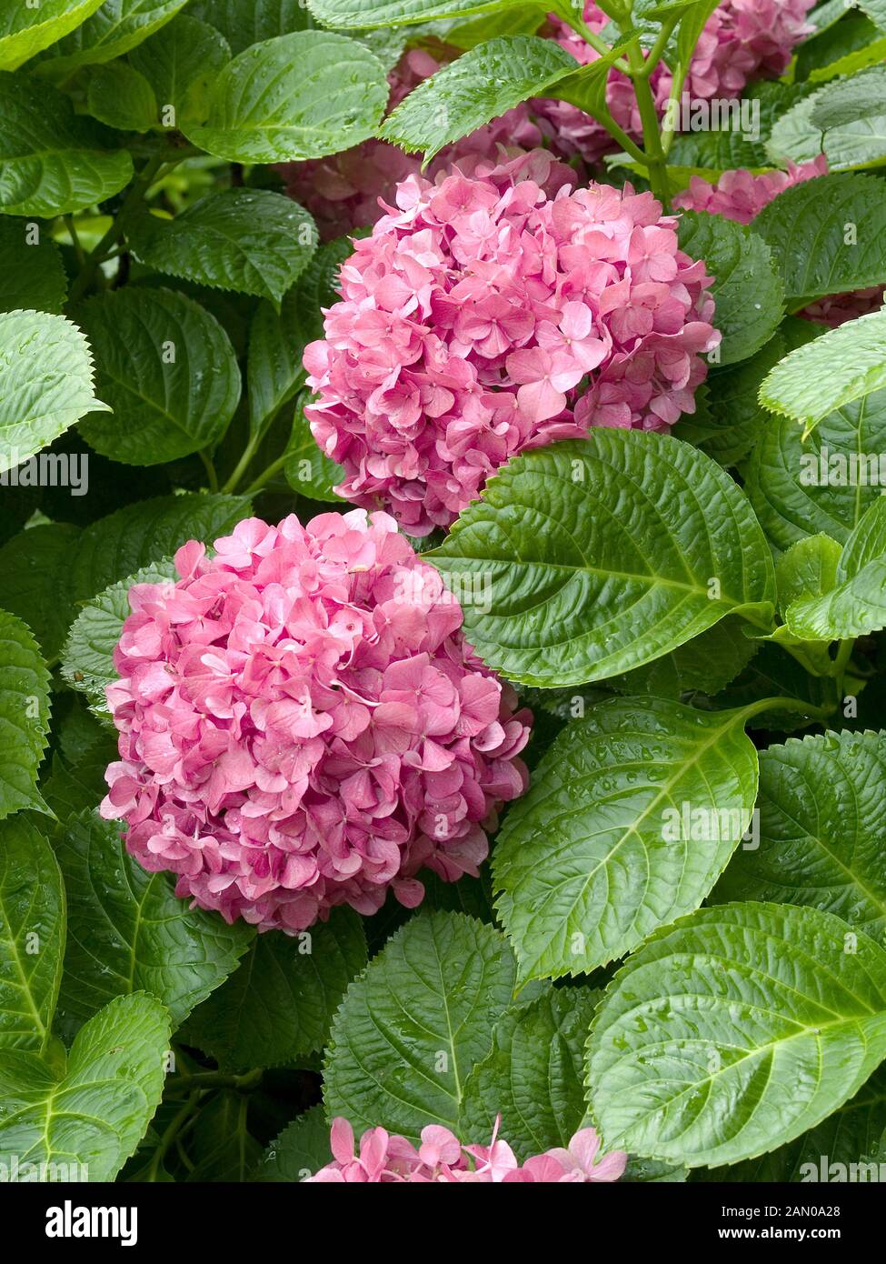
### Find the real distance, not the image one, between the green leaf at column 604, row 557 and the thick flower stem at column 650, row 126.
0.254 m

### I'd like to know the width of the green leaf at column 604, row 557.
0.091 m

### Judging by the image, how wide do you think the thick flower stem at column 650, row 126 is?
0.007 m

